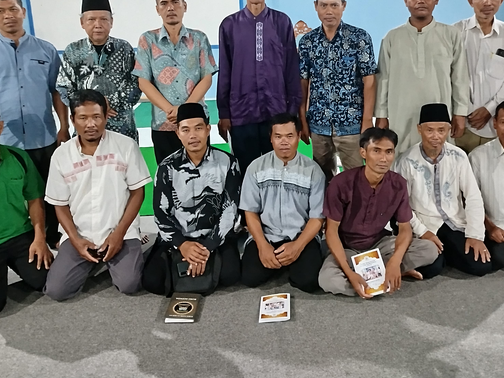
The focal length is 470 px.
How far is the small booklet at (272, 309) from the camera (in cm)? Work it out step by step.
Endpoints: (259, 307), (290, 307)
Real size ≈ 15.4 cm
Apparent size = 290 − 259 = 31 px
Distance = focal length × real size / apparent size = 470 × 15.4 / 31 = 233.5 cm
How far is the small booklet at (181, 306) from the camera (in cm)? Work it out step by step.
Endpoints: (164, 322), (200, 295)
Real size ≈ 22.8 cm
Apparent size = √((200 − 164)² + (322 − 295)²) = 45 px
Distance = focal length × real size / apparent size = 470 × 22.8 / 45 = 238.1 cm
